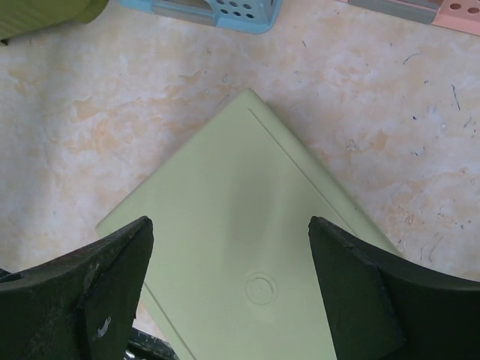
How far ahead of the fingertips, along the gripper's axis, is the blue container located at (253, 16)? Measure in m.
Around 0.241 m forward.
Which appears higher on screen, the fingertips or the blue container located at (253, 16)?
The blue container located at (253, 16) is higher in the photo.
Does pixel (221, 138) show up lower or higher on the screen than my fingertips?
In the 2D image, pixel (221, 138) appears higher than the fingertips.
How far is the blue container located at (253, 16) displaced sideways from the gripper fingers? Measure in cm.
1.9 cm right or so.
